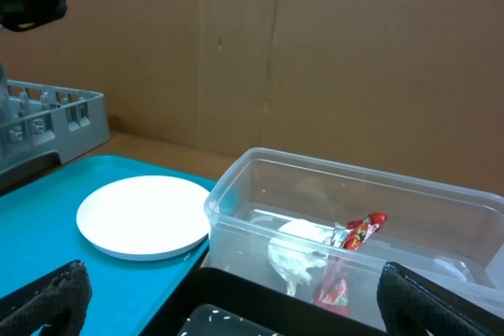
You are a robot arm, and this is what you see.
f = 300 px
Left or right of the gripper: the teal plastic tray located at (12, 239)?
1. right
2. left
2. left
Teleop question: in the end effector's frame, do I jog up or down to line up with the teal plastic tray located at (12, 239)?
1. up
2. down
2. down
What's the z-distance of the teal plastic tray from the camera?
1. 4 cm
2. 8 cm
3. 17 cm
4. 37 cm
4. 37 cm
